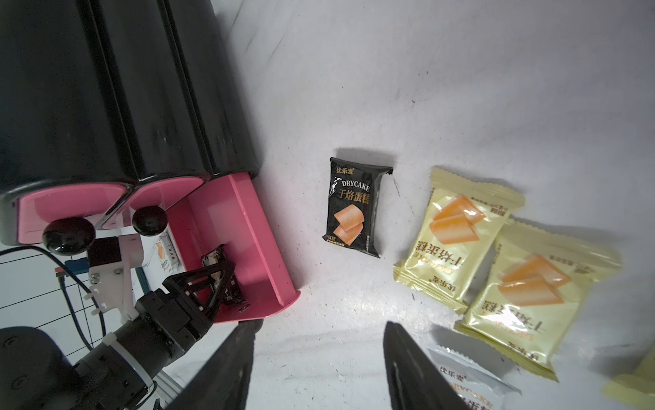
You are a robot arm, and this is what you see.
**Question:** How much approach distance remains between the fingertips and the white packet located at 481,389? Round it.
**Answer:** To be level with the white packet located at 481,389, the gripper must still advance 3 cm.

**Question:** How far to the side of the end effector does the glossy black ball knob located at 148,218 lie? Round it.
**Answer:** The horizontal offset in the image from the tool tip to the glossy black ball knob located at 148,218 is 18 cm to the left.

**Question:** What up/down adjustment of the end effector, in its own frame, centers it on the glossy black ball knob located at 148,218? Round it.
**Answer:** In the gripper's own frame, the vertical correction needed to align with the glossy black ball knob located at 148,218 is 3 cm down.

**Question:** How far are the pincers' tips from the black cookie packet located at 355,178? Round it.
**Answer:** From the fingertips, the distance to the black cookie packet located at 355,178 comes to 12 cm.

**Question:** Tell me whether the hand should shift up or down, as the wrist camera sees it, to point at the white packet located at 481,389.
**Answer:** In the camera picture, the vertical way to aim at the white packet located at 481,389 is down.

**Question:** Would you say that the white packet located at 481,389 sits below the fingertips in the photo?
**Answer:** Yes.

